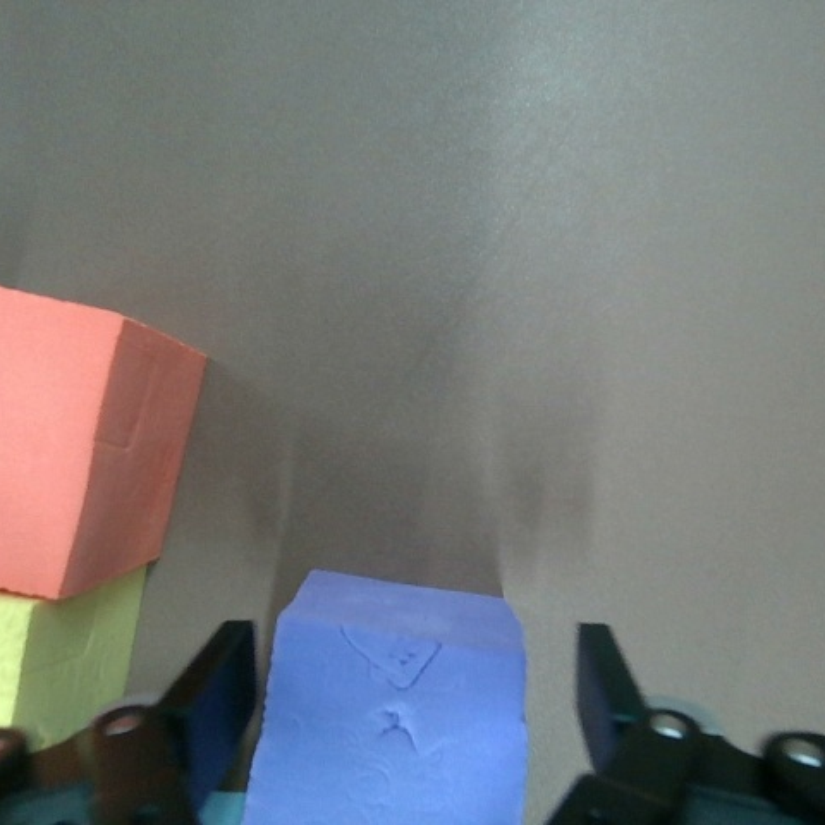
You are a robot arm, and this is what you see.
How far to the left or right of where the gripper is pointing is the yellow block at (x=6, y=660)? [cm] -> Left by 8.1 centimeters.
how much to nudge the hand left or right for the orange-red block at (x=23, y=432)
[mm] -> Left by 79 millimeters.
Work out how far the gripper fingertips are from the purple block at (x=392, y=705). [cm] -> 2.3 centimeters.
